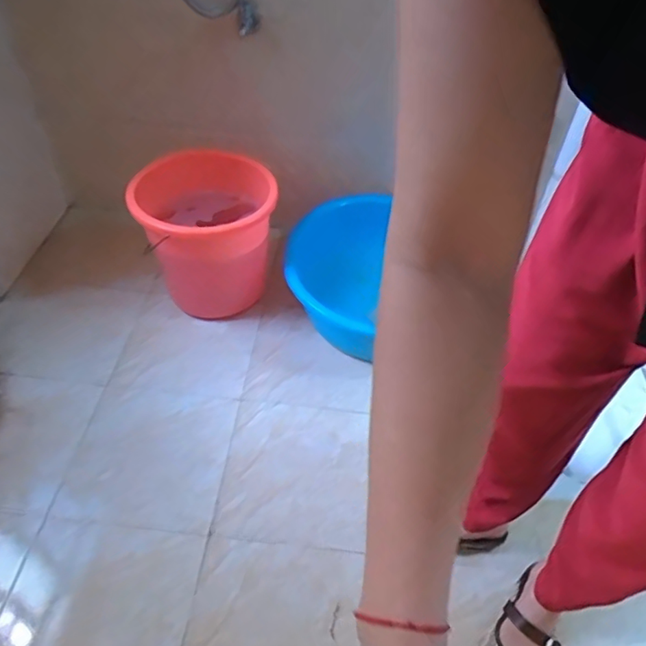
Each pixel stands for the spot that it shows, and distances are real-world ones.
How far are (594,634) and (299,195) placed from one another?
119.0cm

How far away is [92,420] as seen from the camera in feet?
3.649

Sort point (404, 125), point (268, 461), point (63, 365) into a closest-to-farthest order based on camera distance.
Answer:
1. point (404, 125)
2. point (268, 461)
3. point (63, 365)

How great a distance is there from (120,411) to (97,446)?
8.4 centimetres

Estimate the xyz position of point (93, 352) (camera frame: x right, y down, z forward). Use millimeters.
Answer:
(-519, 67, 1225)

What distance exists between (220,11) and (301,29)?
0.660ft

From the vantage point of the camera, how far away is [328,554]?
967mm

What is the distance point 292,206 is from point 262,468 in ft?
2.508

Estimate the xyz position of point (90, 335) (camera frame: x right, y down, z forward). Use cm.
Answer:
(-53.4, 2.9, 124.7)

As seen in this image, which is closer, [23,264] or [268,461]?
[268,461]

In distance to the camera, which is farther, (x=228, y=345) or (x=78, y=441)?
(x=228, y=345)

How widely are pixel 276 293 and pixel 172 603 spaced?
76.2cm

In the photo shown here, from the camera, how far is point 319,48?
1.352 metres

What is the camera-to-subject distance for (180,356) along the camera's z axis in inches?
49.13

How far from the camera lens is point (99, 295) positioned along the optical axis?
4.279 feet

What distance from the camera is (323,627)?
875 millimetres

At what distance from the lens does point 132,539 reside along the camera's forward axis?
0.966 m

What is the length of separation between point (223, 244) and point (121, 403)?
0.401 metres

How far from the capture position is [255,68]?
4.231ft

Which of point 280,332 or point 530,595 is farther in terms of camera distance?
point 280,332

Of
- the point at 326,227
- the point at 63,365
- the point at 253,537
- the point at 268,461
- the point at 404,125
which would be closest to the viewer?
the point at 404,125

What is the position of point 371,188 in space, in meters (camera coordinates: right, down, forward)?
(0.148, -0.409, 1.653)

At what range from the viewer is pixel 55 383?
117.4 centimetres
